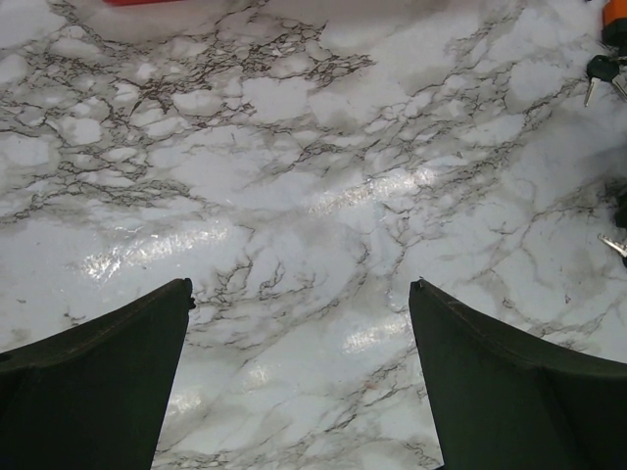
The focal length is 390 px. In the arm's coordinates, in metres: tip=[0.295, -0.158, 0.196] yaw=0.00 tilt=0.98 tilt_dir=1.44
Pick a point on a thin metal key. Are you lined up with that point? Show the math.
Thin metal key: at (603, 69)
Where the gripper would land if it went straight down: (266, 282)
Gap right in the image ≈ 0.347 m
Gap up in the image ≈ 0.221 m
Image right, in the arm's axes = (cos(yaw), sin(yaw)) = (cos(0.00), sin(0.00)) = (1.000, 0.000)
Image up, in the arm's axes = (-sin(yaw), cos(yaw)) = (0.000, 1.000)
Move = gap right · image right + gap up · image up = 0.347 · (1.000, 0.000) + 0.221 · (0.000, 1.000) = (0.347, 0.221) m
Target = tip + move = (0.295, -0.158) + (0.347, 0.221) = (0.642, 0.063) m
Distance to move = √(0.347² + 0.221²) = 0.411 m
Lined up (within 0.02 m)? 0.411 ≥ 0.02, so no
